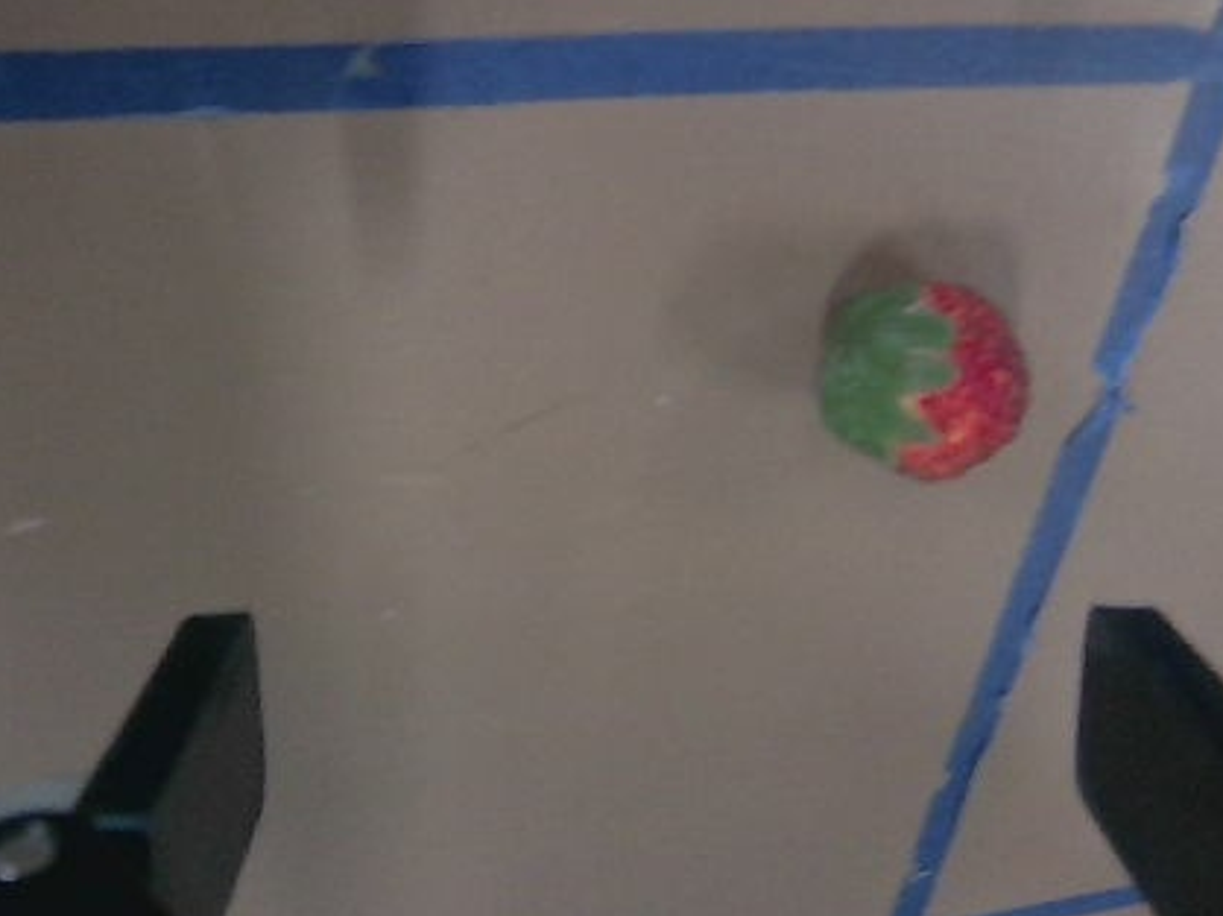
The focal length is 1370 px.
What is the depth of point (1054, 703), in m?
0.301
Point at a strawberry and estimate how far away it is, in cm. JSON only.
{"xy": [926, 387], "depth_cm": 20.7}
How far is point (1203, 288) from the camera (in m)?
0.244
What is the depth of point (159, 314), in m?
0.197
